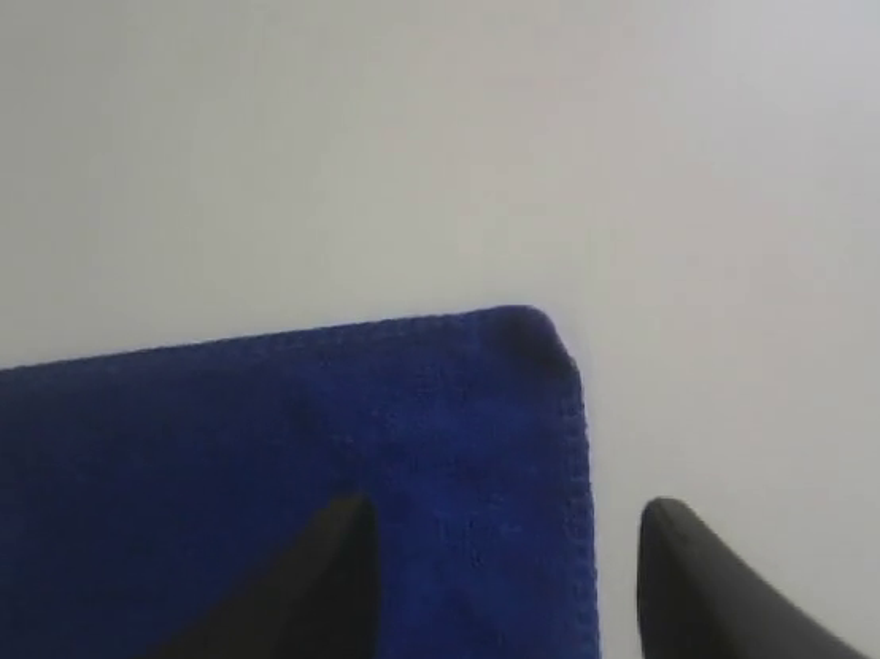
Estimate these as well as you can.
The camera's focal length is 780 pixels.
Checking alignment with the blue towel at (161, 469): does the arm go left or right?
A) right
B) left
B) left

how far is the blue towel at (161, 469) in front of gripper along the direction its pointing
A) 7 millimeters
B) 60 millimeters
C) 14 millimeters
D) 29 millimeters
B) 60 millimeters

